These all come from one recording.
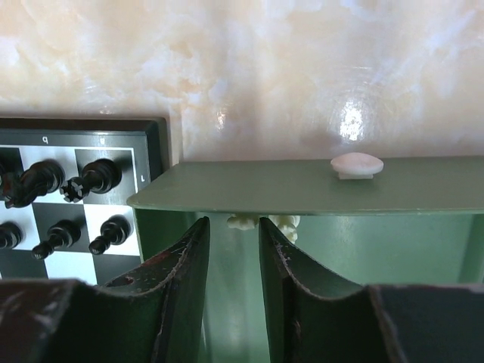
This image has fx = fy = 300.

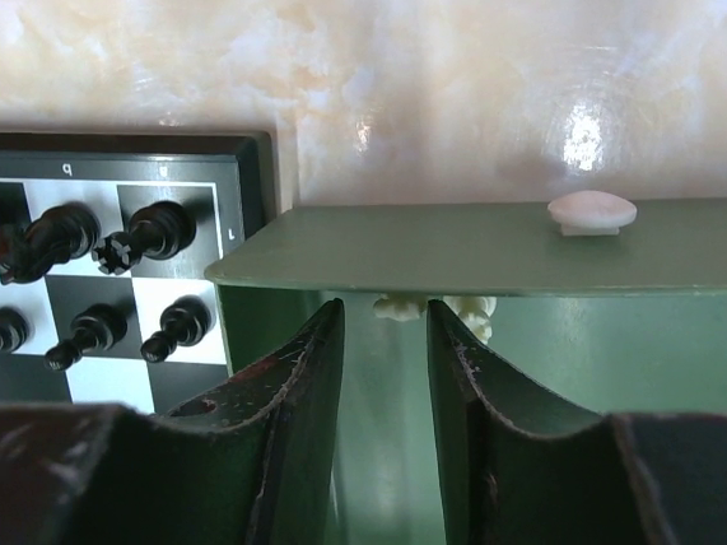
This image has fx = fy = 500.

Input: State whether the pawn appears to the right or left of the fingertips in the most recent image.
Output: left
